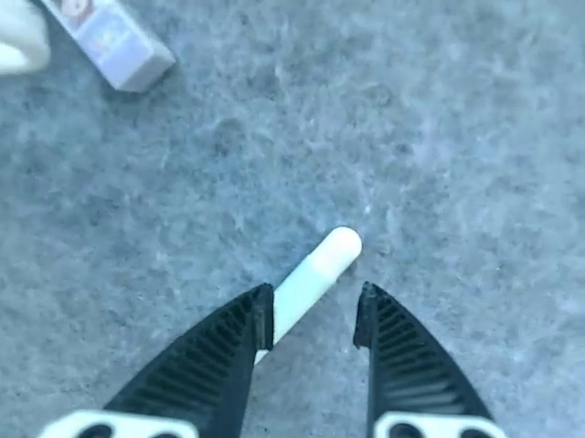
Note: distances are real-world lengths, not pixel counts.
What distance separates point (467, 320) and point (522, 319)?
1.6cm

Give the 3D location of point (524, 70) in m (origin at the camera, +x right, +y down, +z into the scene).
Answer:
(0.059, -0.040, 0.110)

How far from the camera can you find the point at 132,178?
13.5cm

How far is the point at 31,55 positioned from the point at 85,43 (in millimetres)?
31

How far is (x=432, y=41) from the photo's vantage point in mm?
112

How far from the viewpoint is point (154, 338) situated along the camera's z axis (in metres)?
0.147

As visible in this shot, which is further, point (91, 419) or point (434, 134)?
point (434, 134)

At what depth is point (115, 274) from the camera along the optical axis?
0.144 m

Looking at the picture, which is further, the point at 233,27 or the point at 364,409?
the point at 364,409

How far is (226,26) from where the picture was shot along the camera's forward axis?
0.120 meters

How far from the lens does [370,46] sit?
0.376 ft

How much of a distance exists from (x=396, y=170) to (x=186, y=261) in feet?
0.245

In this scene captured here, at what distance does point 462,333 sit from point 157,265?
4.03 inches

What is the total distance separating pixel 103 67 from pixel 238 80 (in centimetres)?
3.6

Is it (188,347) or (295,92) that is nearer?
(188,347)

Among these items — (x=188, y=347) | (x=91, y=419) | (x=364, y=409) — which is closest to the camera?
(x=91, y=419)

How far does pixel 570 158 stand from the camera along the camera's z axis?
11.3cm

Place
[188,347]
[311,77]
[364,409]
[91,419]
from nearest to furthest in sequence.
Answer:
[91,419] < [188,347] < [311,77] < [364,409]

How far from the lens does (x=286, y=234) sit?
0.430ft

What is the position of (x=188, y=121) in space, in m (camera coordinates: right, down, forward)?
(-0.036, -0.030, 0.128)

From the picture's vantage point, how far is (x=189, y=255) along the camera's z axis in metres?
0.138

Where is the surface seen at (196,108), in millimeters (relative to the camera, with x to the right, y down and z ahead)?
(-33, -34, 126)

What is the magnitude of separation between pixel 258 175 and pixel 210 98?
2.7cm
